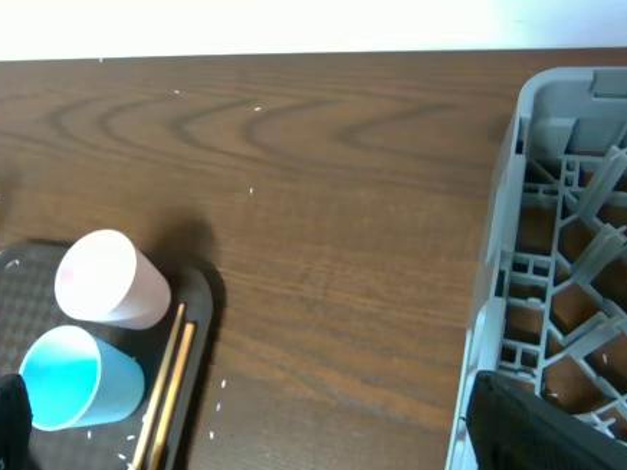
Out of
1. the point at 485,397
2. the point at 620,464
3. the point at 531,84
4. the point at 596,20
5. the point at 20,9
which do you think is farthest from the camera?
the point at 20,9

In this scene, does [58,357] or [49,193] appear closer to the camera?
[58,357]

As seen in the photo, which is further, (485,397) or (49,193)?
(49,193)

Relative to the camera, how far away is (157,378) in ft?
1.307

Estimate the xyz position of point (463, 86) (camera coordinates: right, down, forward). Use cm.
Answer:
(13.8, -13.8, 45.8)

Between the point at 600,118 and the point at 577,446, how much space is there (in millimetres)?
344

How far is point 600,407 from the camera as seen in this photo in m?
0.317

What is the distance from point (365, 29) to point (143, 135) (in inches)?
10.67

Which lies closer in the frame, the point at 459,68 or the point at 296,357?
the point at 296,357

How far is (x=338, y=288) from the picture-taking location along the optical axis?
405 millimetres

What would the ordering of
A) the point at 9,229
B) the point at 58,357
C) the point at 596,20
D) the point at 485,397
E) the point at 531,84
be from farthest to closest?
the point at 9,229, the point at 596,20, the point at 58,357, the point at 531,84, the point at 485,397

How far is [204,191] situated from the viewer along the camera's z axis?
47.6 cm

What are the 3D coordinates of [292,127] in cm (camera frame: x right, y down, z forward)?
(-2.3, -11.1, 48.5)

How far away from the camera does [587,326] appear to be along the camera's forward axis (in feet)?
0.963

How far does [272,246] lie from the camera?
435mm

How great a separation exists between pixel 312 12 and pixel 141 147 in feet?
0.777

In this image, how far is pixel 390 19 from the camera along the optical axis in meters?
0.459

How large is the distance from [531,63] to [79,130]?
1.650 ft

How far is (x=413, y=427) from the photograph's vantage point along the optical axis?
0.350 metres

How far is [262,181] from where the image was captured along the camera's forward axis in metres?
0.466

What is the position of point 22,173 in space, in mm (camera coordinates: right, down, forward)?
(-372, -80, 553)

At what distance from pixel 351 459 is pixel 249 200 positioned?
9.72 inches

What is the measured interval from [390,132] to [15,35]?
1.780 feet
